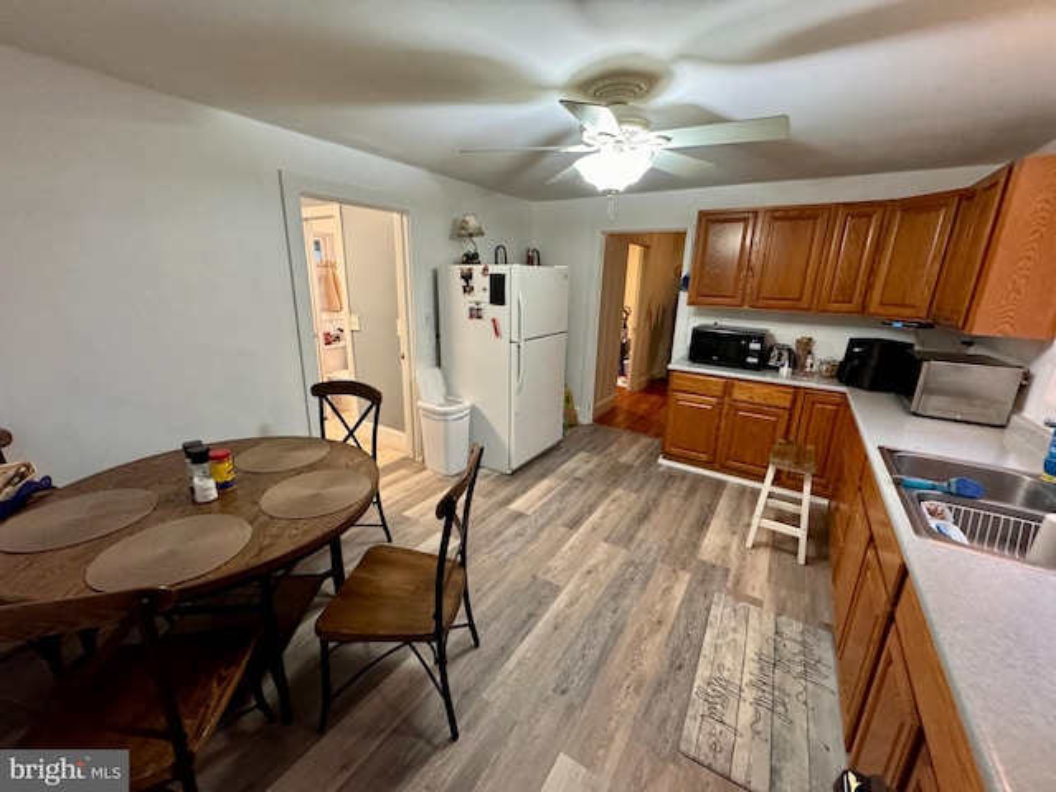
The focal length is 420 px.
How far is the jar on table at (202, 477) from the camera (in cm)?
147.2
